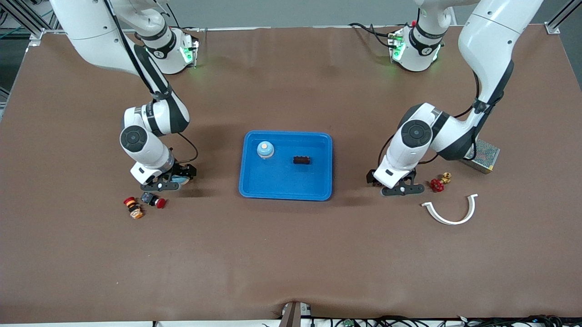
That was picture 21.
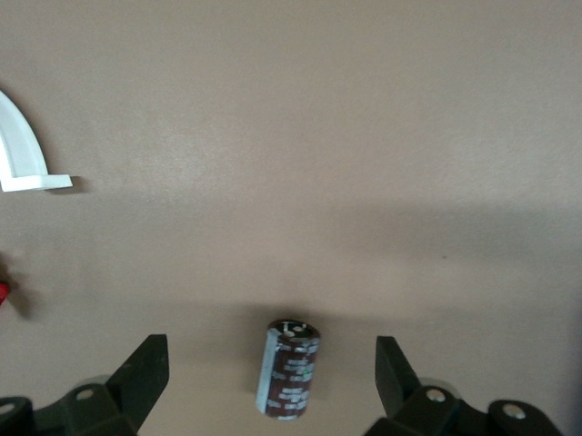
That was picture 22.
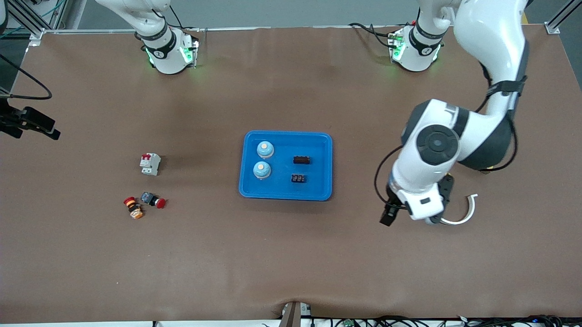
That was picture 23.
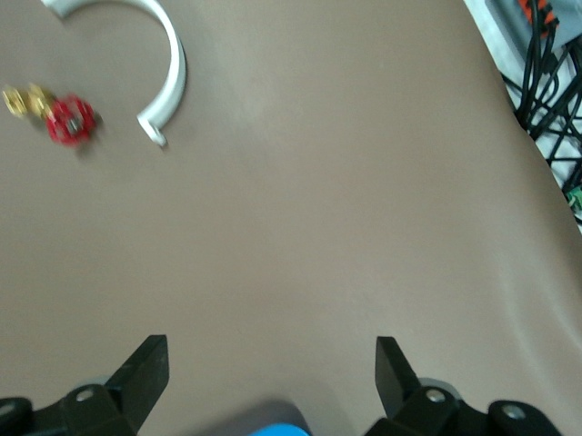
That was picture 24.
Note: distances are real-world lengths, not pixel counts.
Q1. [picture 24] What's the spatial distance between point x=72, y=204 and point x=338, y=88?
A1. I'd say 12.7 inches.

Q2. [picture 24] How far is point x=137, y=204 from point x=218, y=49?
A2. That's roughly 7.6 inches.

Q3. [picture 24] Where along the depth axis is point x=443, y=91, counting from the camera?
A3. Maybe 15.4 inches.

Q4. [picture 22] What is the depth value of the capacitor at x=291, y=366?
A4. Maybe 7.3 inches.

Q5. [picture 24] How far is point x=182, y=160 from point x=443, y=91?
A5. It comes to 11.8 inches.

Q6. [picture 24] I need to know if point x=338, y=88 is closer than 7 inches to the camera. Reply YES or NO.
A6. NO

